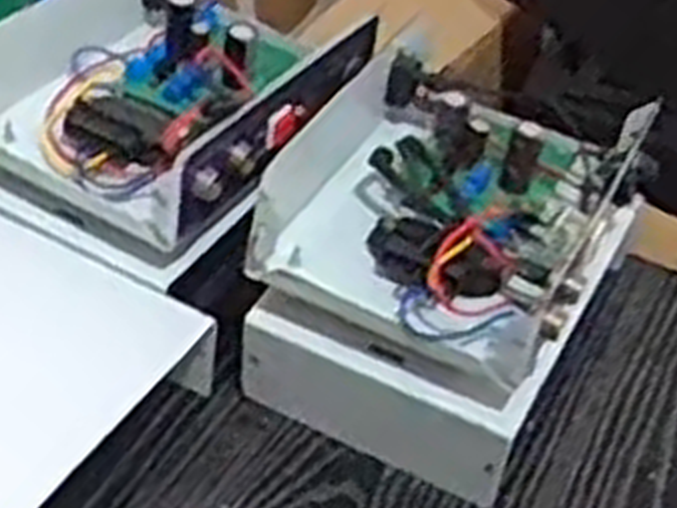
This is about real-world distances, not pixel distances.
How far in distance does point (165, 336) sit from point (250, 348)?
1.85 inches

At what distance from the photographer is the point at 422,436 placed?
682 mm

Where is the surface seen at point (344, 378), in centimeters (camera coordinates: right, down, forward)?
(0.3, 6.1, 68.0)

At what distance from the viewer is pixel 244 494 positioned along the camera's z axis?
2.222 ft

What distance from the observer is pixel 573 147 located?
775 mm

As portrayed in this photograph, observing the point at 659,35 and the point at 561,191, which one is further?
the point at 659,35

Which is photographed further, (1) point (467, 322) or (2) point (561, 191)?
(2) point (561, 191)

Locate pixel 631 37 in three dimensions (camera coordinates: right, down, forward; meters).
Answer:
(0.199, -0.148, 0.957)

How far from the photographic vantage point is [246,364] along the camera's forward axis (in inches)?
28.11

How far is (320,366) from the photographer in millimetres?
682

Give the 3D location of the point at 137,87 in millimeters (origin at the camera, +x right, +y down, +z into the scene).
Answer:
(-114, -94, 777)

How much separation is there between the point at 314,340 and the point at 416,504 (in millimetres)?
97

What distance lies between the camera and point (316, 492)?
68.3 cm

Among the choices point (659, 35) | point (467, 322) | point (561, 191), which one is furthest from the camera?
point (659, 35)

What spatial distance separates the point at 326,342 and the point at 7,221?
0.187 metres

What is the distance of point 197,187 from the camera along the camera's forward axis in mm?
681

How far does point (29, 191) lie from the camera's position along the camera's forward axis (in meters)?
0.734

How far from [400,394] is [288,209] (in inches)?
4.14

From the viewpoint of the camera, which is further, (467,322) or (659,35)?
(659,35)

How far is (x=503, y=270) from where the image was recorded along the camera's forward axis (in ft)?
2.239

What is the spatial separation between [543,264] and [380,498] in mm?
141

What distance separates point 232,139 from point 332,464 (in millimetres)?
172

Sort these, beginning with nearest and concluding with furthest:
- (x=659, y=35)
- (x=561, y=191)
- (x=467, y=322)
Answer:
(x=467, y=322) → (x=561, y=191) → (x=659, y=35)
